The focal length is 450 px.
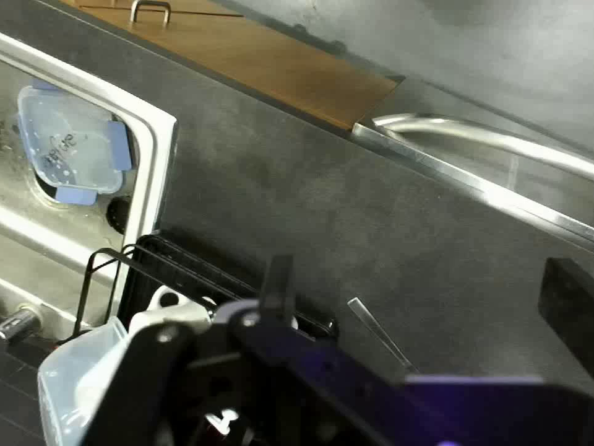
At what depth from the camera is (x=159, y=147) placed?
0.585 meters

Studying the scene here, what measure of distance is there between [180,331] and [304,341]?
0.031 meters

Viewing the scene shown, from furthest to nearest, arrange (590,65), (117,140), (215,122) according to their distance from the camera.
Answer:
(590,65) → (117,140) → (215,122)

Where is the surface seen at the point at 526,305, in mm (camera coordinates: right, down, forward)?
(267, 96, 507)

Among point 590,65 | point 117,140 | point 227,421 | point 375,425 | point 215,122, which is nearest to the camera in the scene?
point 375,425

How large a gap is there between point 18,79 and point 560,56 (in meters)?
1.166

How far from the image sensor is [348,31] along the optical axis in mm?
1217

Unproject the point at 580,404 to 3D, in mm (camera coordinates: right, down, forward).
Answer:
(55, 35, 83)

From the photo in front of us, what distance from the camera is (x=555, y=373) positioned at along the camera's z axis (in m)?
0.526

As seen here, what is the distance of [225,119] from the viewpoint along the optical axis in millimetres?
547

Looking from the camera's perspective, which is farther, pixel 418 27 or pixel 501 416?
pixel 418 27

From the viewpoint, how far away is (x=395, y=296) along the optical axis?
55.8cm

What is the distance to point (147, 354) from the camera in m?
0.101

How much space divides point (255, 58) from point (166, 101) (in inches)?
6.66

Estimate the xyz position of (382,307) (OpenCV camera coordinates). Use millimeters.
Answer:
(109, 108, 570)

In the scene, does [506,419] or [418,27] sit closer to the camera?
[506,419]

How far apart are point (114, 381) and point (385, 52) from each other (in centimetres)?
125.0

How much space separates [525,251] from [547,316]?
0.374 m

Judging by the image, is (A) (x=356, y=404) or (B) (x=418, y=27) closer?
(A) (x=356, y=404)

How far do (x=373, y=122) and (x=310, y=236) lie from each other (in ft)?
0.520

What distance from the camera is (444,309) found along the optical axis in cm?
54.3

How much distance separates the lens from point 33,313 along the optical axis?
781mm

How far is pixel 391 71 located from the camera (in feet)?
4.016
